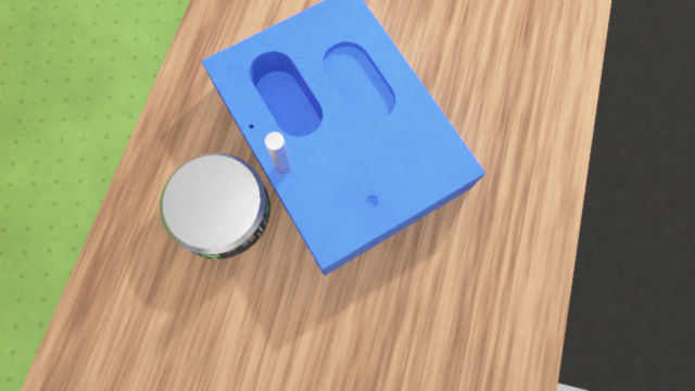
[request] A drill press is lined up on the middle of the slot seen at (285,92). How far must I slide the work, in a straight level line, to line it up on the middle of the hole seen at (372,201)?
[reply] About 0.117 m.
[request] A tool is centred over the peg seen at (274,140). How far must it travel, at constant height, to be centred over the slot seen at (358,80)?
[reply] About 0.098 m.
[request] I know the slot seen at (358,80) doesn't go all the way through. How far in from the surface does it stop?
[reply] About 0.007 m.
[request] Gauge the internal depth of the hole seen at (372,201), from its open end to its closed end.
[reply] About 0.003 m.
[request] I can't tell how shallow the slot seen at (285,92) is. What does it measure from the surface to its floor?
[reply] About 0.033 m.
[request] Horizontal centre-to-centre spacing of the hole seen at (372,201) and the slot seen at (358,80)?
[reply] About 0.106 m.
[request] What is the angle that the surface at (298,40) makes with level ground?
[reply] About 0°.
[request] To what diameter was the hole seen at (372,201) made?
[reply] About 0.010 m.
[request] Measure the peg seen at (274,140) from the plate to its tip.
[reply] About 0.054 m.
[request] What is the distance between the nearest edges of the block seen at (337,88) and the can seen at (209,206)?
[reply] About 0.005 m.
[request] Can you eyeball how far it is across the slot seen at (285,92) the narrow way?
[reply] About 0.039 m.
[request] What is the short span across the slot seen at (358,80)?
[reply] About 0.040 m.
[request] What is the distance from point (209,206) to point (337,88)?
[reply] About 0.145 m.
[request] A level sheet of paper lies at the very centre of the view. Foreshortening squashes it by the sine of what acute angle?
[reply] About 74°.
